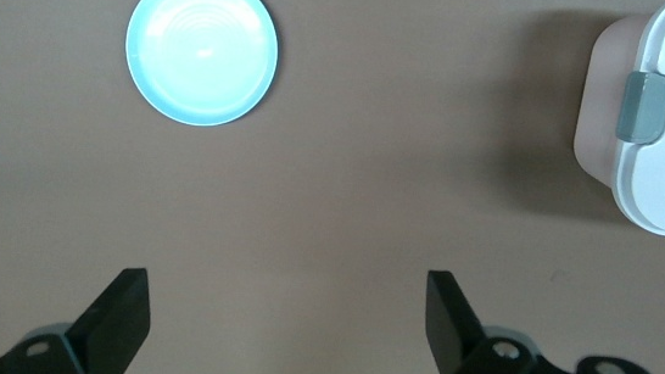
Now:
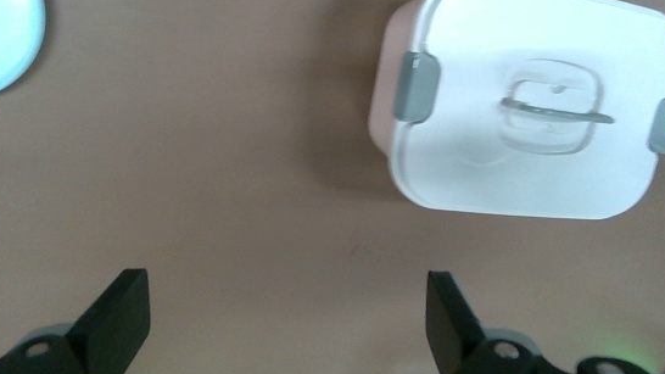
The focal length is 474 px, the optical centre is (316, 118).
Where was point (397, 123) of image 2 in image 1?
[622, 144]
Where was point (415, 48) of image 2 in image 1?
[643, 67]
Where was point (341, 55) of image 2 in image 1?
[543, 77]
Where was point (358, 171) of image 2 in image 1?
[560, 193]
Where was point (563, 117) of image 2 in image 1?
out of view
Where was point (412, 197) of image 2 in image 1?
[639, 223]
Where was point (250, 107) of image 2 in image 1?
[451, 129]
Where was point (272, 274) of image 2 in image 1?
[469, 293]
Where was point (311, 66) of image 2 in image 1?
[511, 88]
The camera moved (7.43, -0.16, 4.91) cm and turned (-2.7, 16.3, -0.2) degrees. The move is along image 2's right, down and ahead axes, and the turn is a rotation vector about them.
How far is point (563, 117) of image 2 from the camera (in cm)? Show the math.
Same point in image 1: out of view, so can't triangulate
Depth by eye ≈ 48.9 cm
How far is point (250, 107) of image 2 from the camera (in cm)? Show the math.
Same point in image 1: (451, 129)
Lens distortion: small
Without the rotation = (451, 129) rotated by (2.7, -16.3, 0.2) degrees = (313, 107)
Parallax in x = 313 - 250 = 63 px
Pixels from centre = 313 - 316 = -3 px
Depth = (focal length * move right - pixels from centre * move ahead) / parallax = (474 * 7.43 - (-3) * 4.91) / 63 = (3521.82 - (-14.73)) / 63 = 3536.55 / 63 = 56.1 cm
